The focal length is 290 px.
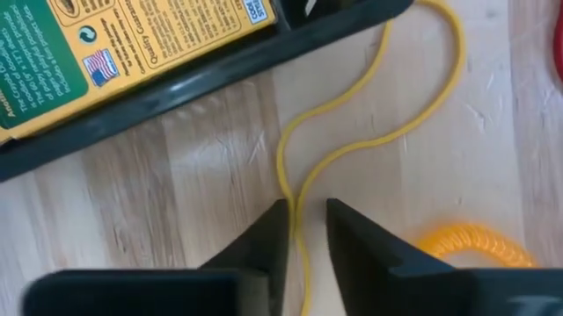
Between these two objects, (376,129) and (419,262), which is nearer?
(419,262)

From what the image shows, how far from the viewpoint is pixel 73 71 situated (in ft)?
0.280

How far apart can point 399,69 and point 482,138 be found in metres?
0.038

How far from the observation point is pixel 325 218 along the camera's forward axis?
104mm

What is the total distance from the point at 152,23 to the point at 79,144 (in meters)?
0.041

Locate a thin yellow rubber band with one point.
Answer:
(369, 140)

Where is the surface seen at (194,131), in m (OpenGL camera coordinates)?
(-0.031, 0.010, -0.101)

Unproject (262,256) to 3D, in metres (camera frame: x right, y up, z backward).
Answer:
(-0.005, -0.021, -0.063)

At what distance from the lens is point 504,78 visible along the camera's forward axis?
0.097 m

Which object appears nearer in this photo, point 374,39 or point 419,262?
point 419,262

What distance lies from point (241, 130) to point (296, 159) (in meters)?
0.022

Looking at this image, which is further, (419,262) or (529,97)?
(529,97)

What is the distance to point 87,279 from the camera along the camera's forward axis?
0.113 feet

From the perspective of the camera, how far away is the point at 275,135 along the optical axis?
3.97 inches

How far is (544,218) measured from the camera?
0.103m

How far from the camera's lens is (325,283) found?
0.351 feet

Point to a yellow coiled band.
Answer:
(475, 241)

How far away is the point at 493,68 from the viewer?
3.81 inches

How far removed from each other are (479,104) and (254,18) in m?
0.081

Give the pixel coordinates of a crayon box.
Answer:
(132, 44)
